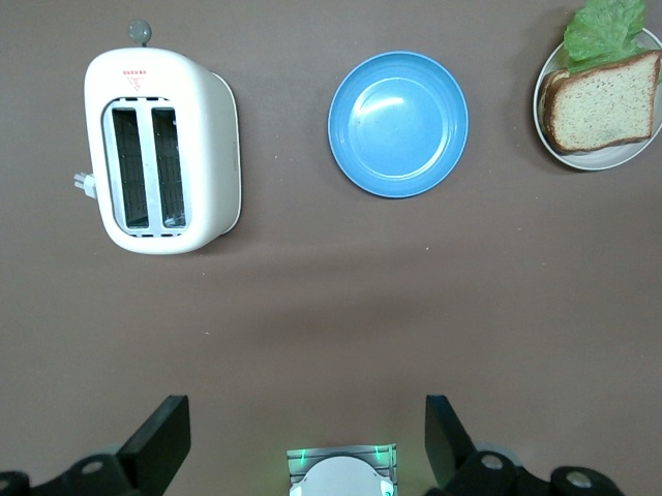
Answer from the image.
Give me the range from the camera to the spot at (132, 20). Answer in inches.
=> It's roughly 21.5 inches from the lens.
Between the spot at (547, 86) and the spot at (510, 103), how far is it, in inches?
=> About 2.0 inches apart.
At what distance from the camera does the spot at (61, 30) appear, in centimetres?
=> Maybe 54.7 centimetres.
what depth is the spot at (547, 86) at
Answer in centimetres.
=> 55.8 centimetres or so.
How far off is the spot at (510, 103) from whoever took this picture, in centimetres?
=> About 58.5 centimetres.
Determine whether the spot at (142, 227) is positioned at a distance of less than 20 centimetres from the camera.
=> nope
